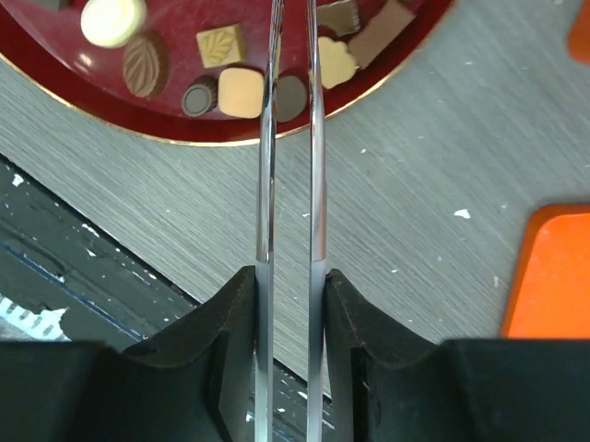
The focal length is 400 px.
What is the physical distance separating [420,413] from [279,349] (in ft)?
1.008

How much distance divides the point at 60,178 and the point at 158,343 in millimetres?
249

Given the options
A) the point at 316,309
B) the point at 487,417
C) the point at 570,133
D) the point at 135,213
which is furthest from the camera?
the point at 135,213

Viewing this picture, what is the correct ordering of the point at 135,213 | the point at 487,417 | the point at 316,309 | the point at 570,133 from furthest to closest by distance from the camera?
1. the point at 135,213
2. the point at 570,133
3. the point at 316,309
4. the point at 487,417

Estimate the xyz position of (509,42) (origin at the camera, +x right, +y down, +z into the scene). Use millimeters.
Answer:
(123, -102, 226)

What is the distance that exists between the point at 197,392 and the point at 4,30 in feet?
0.846

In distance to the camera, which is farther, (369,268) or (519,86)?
(369,268)

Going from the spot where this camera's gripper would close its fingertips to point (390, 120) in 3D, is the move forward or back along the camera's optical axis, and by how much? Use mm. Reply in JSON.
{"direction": "forward", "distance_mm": 100}

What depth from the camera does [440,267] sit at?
29.4 centimetres

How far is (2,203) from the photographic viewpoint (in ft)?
0.940

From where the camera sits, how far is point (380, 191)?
10.64 inches

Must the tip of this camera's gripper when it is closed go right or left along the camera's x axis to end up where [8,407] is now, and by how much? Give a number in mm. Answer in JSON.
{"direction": "left", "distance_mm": 20}

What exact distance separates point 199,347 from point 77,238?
0.265 meters

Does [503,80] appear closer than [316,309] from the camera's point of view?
No

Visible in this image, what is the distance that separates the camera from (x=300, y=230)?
0.938 feet

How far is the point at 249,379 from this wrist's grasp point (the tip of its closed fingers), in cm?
4.9

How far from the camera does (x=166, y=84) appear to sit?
241 millimetres

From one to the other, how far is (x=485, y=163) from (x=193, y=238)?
8.17 inches

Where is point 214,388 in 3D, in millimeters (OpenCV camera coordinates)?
(-13, 27, 65)

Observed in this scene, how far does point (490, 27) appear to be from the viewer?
22.3 cm

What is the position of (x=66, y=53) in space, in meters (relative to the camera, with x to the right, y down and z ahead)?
(-0.135, -0.099, 0.237)

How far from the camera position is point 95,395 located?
0.110ft

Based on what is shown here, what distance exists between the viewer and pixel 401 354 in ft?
0.127

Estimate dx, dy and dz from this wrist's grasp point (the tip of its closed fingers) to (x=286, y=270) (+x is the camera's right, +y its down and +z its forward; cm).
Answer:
(-0.4, 1.7, 15.2)

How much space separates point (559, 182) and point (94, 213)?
32.1 centimetres

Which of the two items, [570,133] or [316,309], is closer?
[316,309]

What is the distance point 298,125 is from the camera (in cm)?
22.6
